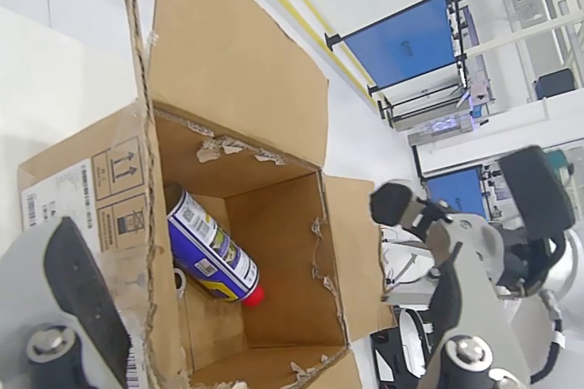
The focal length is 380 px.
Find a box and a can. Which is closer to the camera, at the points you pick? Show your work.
Box: pixel (307, 228), depth ≈ 50.0 cm
Can: pixel (205, 251), depth ≈ 42.3 cm
Depths: 42.3 < 50.0
Answer: can
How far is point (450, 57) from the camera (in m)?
3.983
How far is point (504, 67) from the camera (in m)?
5.037
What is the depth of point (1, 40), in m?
0.332
